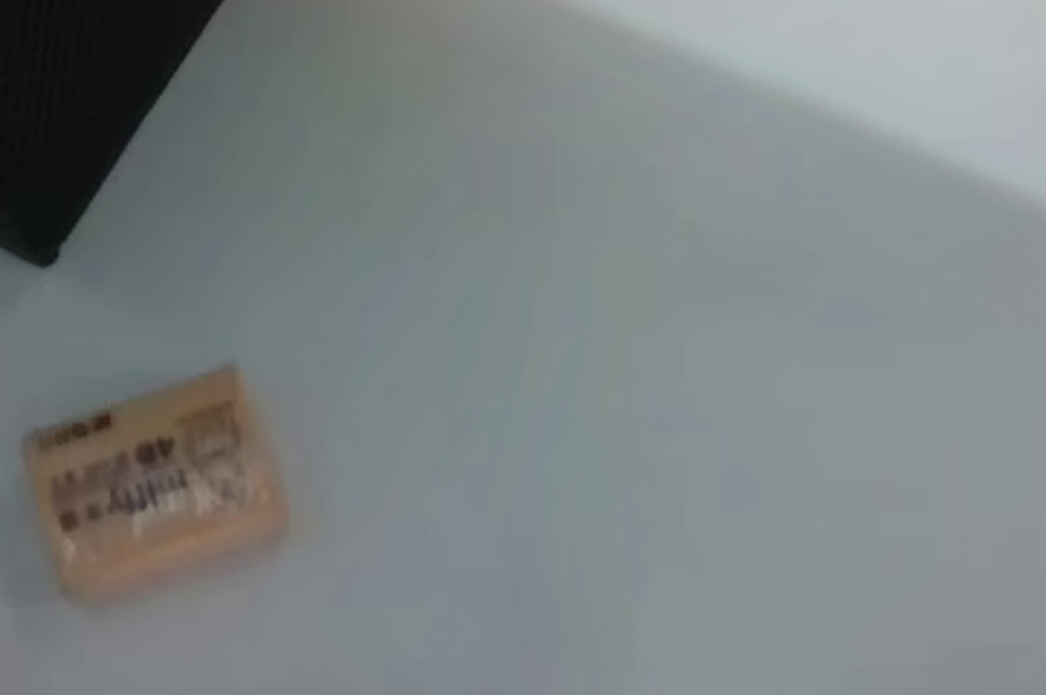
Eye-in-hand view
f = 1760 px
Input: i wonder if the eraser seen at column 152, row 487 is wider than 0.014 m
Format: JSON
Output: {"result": true}
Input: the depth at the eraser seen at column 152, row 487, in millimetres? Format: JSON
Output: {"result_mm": 238}
